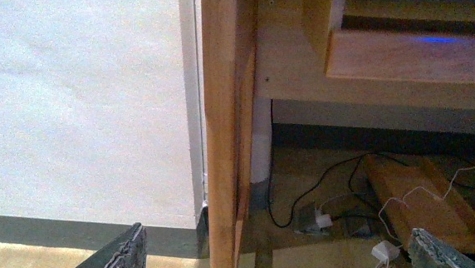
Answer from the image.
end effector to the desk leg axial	29.2 cm
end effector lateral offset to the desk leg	left 2.8 cm
